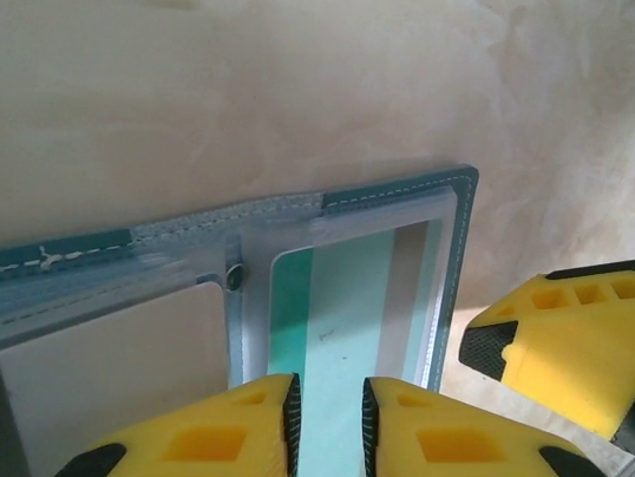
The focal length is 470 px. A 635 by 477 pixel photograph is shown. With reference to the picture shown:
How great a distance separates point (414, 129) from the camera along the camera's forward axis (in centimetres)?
12.1

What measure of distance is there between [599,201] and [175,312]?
7.91 inches

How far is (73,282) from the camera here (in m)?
0.079

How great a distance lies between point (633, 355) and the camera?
0.134m

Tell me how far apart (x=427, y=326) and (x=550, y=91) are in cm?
9.1

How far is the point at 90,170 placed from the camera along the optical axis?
7.8 cm

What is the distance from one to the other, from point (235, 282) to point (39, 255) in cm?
3.6

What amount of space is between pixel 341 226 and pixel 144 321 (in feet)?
0.148

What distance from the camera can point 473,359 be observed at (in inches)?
5.81

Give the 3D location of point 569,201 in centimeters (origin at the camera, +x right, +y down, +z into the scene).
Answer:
(10.6, -1.6, 19.2)

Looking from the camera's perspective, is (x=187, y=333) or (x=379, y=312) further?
(x=379, y=312)

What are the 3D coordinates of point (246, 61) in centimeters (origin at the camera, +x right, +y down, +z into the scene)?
(-1.4, -3.4, 8.8)

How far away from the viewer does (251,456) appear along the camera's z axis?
6.2 centimetres

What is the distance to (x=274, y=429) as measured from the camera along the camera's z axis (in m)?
0.069

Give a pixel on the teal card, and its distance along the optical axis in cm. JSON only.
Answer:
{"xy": [348, 307], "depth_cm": 11.3}

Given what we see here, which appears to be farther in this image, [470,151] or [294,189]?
[470,151]

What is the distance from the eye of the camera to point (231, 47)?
0.085m

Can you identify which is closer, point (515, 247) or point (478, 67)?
point (478, 67)
